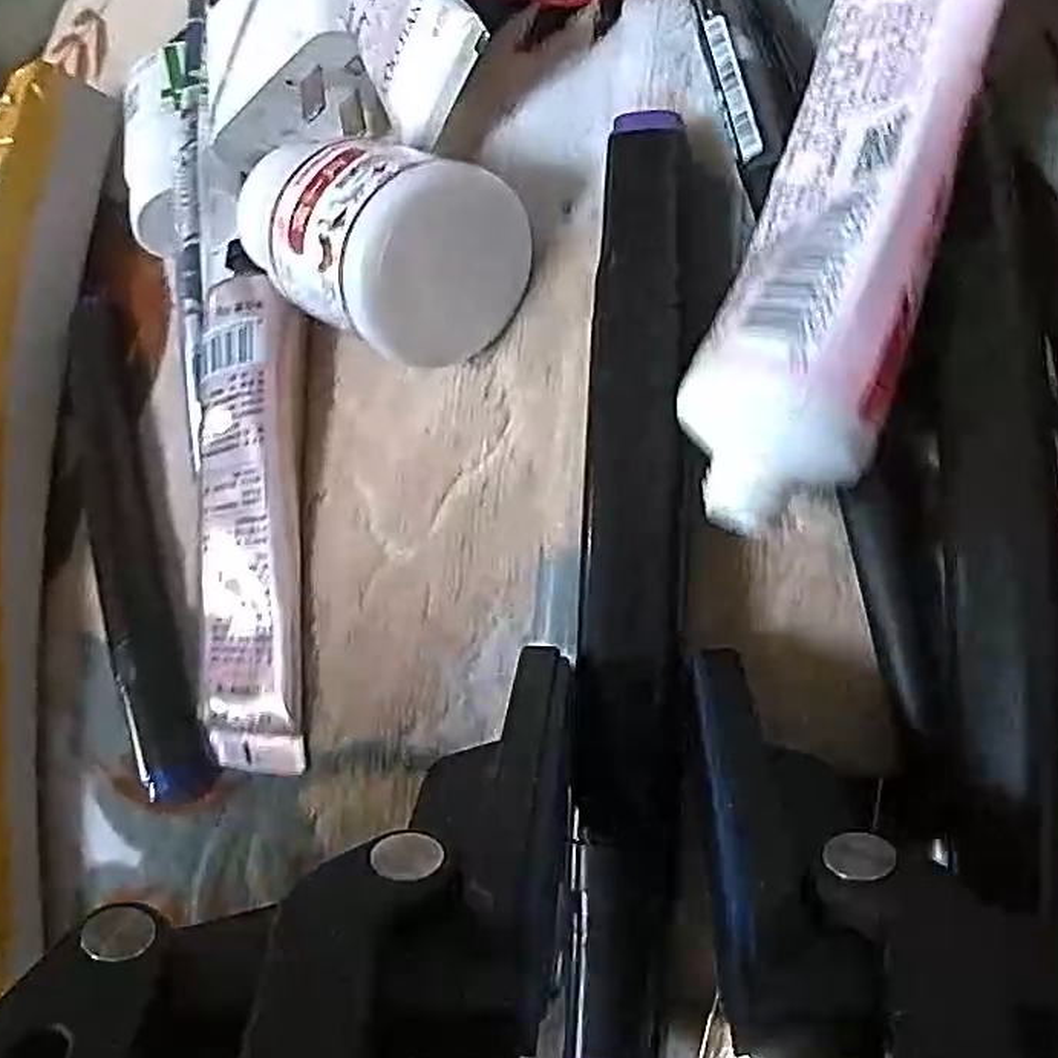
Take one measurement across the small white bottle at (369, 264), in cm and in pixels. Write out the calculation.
True size ≈ 3.1 cm
Opposite edges: (335, 326), (431, 154)
Size in the image = √((431 − 335)² + (326 − 154)²) = 197 px
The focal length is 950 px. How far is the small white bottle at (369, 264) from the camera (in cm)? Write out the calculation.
Depth = focal length × true size ÷ size in the image = 950 × 3.1 ÷ 197 = 14.9 cm
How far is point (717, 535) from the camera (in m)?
0.13
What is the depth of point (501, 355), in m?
0.16
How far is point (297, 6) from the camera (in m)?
0.19
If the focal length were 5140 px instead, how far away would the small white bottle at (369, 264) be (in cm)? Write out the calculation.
Depth = focal length × true size ÷ size in the image = 5140 × 3.1 ÷ 197 = 80.9 cm
